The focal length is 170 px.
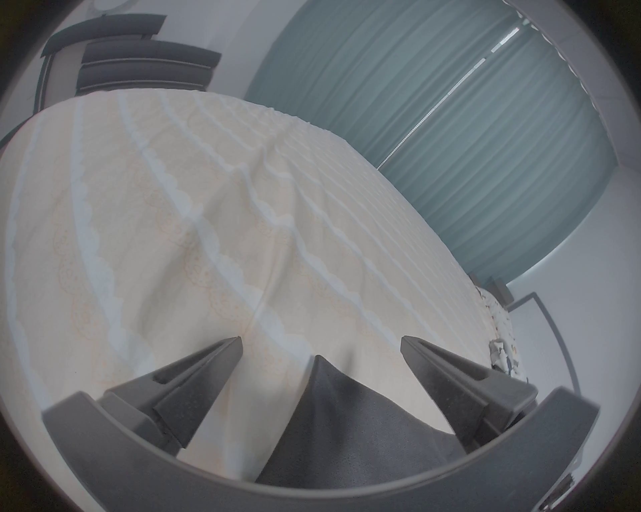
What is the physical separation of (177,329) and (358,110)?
1.66 m

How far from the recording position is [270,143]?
0.26 metres

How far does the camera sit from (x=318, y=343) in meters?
0.12

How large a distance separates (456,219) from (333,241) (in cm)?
156.1

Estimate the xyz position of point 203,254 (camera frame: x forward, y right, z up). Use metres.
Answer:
(0.101, -0.077, 0.001)

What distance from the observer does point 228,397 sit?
67mm

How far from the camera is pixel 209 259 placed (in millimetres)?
103

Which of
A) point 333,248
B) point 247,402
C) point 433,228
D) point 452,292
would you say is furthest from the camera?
point 433,228

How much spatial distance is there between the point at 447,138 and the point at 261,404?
1667 millimetres

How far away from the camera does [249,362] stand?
0.281 ft

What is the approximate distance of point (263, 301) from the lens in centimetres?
11.3

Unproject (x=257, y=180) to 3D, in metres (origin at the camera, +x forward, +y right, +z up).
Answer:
(0.181, -0.071, 0.085)

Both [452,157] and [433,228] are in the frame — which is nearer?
[452,157]

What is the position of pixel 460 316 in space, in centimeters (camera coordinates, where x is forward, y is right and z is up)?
(39.7, 40.6, -17.5)

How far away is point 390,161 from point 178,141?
58.00 inches

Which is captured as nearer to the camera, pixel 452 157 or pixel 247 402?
pixel 247 402

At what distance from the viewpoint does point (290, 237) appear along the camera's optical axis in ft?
0.53

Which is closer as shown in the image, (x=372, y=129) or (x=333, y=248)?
(x=333, y=248)

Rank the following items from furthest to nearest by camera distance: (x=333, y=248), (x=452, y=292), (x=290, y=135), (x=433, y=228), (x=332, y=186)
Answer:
(x=433, y=228), (x=452, y=292), (x=290, y=135), (x=332, y=186), (x=333, y=248)

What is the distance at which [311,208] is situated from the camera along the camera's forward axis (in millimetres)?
220

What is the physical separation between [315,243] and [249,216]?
74mm

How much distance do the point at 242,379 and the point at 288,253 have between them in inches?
4.00

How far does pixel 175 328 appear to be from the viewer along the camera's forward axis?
0.07m
